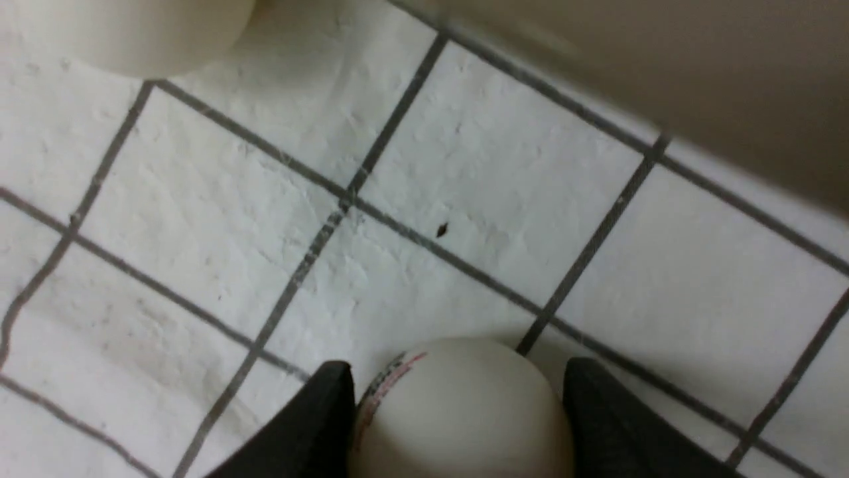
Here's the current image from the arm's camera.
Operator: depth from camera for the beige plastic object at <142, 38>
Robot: Around 100 mm.
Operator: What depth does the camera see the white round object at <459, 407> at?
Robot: Around 92 mm.
